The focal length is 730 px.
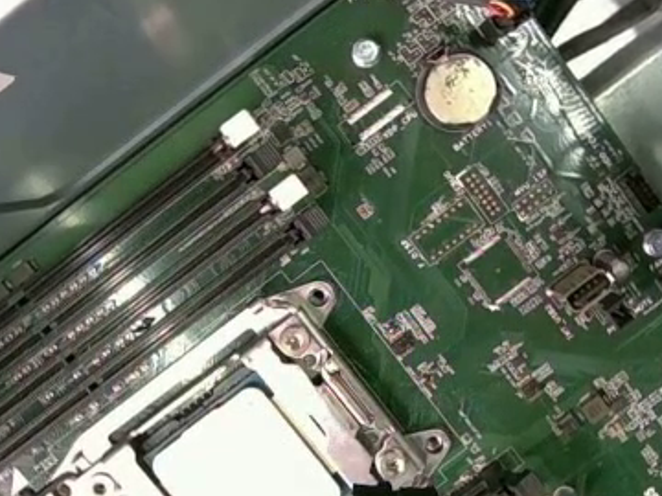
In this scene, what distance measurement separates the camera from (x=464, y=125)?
20.4 cm

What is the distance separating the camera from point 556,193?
0.682 ft

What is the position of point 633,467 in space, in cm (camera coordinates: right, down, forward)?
(9.2, 6.7, 21.8)

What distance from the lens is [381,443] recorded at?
210mm

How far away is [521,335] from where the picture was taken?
21.3cm

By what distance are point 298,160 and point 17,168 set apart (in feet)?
0.260

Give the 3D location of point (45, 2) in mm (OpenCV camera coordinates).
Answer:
(-34, -29, 86)

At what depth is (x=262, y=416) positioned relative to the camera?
0.673 feet

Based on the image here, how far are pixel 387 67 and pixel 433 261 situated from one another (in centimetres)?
5.7

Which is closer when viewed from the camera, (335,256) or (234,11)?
(234,11)

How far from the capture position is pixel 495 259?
0.210m

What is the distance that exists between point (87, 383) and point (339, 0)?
0.129 m

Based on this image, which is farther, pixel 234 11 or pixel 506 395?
pixel 506 395

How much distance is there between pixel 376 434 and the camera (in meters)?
0.211

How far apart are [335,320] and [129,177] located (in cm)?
7.0

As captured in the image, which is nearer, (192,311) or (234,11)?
(234,11)

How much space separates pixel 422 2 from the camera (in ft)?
0.660

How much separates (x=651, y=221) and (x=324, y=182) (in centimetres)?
9.6

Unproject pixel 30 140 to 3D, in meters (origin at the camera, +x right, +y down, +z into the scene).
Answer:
(-0.056, -0.020, 0.135)

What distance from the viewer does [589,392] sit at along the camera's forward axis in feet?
0.706

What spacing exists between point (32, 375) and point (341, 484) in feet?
0.306
